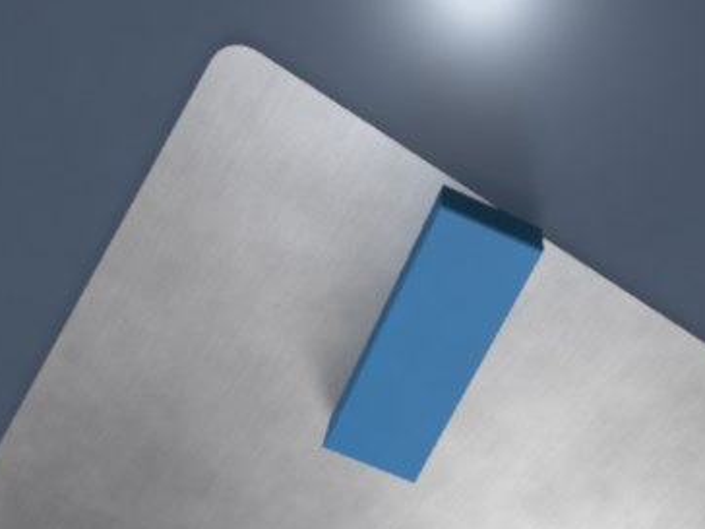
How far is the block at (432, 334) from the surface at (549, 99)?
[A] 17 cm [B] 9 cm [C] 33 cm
[B] 9 cm
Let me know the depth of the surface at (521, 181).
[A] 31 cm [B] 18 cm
[A] 31 cm
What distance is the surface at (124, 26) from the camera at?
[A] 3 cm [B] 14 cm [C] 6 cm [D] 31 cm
[D] 31 cm
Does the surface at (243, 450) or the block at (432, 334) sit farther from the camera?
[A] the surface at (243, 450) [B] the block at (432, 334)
[A] the surface at (243, 450)
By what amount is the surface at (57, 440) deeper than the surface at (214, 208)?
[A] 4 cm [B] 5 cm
[B] 5 cm
